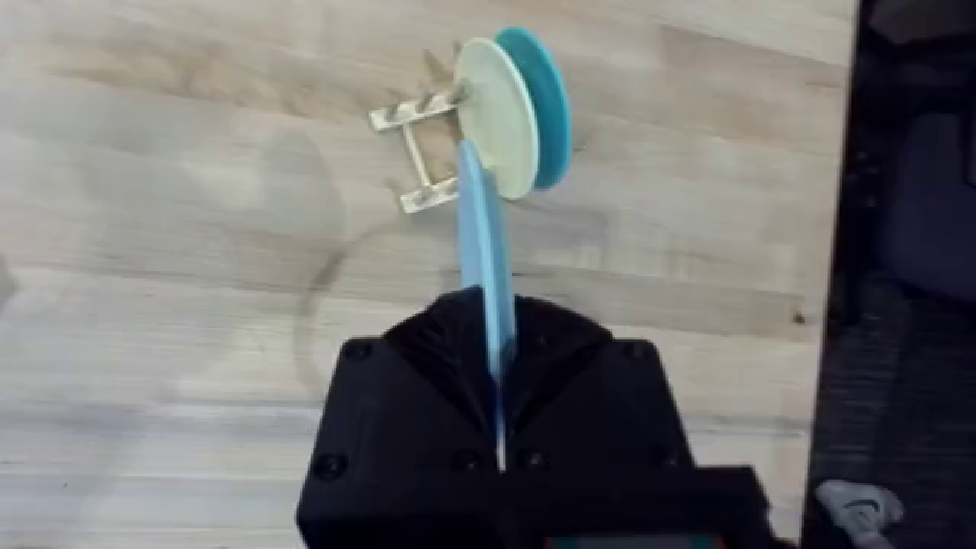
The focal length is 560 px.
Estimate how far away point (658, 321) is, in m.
0.51
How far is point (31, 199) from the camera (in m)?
0.39
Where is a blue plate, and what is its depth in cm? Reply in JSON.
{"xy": [516, 40], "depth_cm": 37.5}
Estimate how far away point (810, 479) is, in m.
1.67
